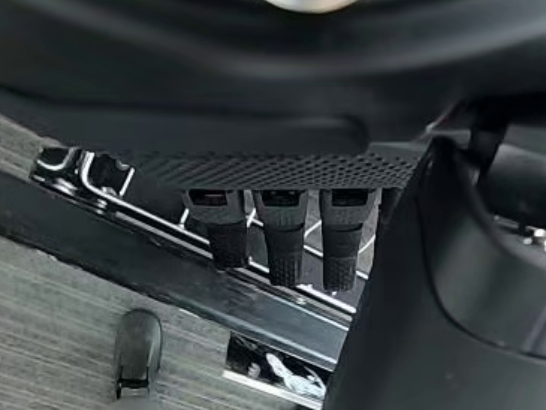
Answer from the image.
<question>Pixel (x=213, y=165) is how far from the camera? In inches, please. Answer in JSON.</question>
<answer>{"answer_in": 4}</answer>
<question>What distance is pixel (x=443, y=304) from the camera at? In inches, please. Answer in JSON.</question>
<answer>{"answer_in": 2}</answer>
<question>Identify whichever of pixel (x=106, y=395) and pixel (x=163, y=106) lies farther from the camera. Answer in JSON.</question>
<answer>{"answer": "pixel (x=106, y=395)"}</answer>
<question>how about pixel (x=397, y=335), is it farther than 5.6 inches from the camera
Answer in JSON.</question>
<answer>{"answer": false}</answer>
